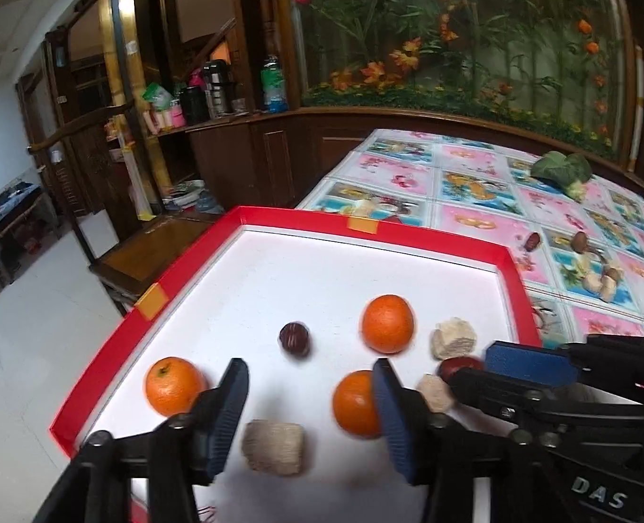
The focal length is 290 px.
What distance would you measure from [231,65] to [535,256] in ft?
6.072

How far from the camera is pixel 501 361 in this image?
0.130 m

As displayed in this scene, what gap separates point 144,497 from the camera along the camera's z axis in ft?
0.307

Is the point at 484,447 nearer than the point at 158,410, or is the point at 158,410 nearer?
the point at 484,447

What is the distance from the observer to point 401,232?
0.249m

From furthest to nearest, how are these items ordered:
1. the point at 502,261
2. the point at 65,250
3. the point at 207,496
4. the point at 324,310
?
the point at 65,250
the point at 502,261
the point at 324,310
the point at 207,496

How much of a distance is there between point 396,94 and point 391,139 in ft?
2.727

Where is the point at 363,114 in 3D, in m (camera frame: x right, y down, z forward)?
(0.199, -0.699, 1.250)

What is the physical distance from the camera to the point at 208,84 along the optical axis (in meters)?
1.460

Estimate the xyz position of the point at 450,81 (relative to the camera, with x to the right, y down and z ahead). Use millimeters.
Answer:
(606, -863, 1095)

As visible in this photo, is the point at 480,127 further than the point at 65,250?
No

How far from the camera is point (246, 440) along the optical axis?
0.345 feet

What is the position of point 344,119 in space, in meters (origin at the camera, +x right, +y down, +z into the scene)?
(0.113, -0.689, 1.300)

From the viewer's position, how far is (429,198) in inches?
14.54

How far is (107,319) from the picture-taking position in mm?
1249

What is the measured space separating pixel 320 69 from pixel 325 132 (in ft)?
1.176

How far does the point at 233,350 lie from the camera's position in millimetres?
175

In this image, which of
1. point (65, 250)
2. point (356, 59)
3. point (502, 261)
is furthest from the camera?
point (65, 250)

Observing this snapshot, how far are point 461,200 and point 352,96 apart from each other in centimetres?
116.1

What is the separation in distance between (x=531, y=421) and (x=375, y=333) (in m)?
0.095

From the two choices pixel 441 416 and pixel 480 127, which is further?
pixel 480 127

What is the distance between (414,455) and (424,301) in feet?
0.496

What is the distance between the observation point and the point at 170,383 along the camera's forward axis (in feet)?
0.408
